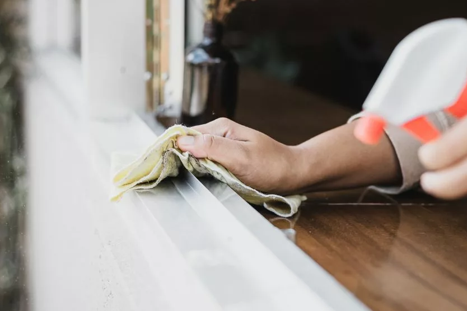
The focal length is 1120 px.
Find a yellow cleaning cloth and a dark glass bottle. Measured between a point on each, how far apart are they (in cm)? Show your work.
Yellow cleaning cloth: pixel (200, 166), depth ≈ 111.8 cm
Dark glass bottle: pixel (209, 79), depth ≈ 145.7 cm
Difference in the image plane ≈ 11.0 cm
Depth difference = 145.7 - 111.8 = 33.9 cm
Total distance = sqrt(difference in the image plane^2 + depth difference^2) = sqrt(11.0^2 + 33.9^2) = 35.6 cm
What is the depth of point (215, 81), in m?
1.461
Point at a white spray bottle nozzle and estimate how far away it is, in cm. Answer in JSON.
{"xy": [420, 76], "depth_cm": 73.7}
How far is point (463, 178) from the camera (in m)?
0.743
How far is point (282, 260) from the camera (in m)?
0.915
